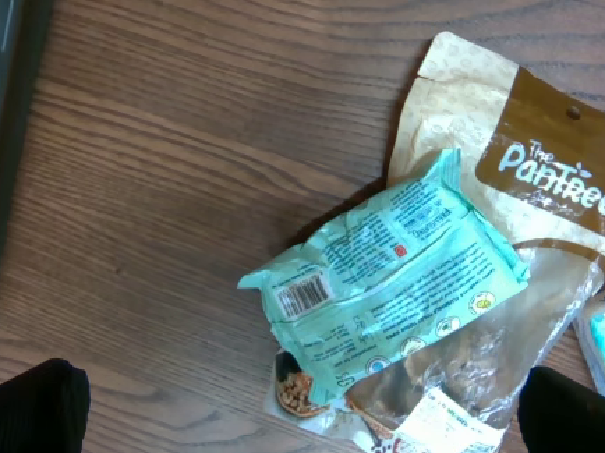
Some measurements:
If the teal packet at pixel [406, 266] were shoved sideways into the brown PanTree pouch, which side of the teal packet at pixel [406, 266] would take the hit, right or left, as the camera sees it? -> right
To tow the brown PanTree pouch farther from the teal packet at pixel [406, 266], which way should the robot drag it, right or left? -> right
